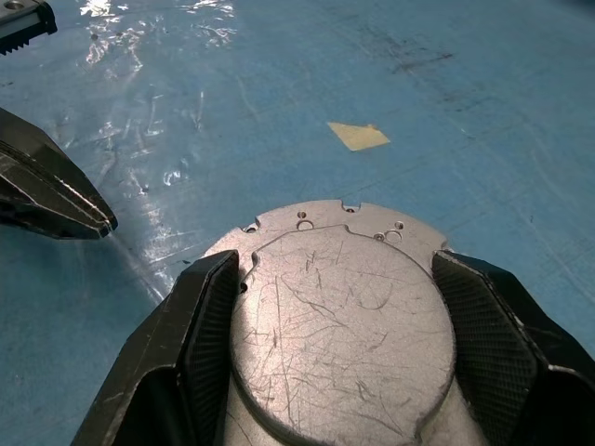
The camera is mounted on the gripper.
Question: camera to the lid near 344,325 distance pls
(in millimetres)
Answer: approx. 86 mm

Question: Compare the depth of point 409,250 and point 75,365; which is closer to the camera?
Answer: point 409,250

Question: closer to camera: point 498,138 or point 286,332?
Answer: point 286,332

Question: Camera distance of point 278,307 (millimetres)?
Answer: approx. 90 mm

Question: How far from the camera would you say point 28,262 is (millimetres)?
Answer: approx. 158 mm

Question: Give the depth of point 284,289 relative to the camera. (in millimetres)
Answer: approx. 94 mm

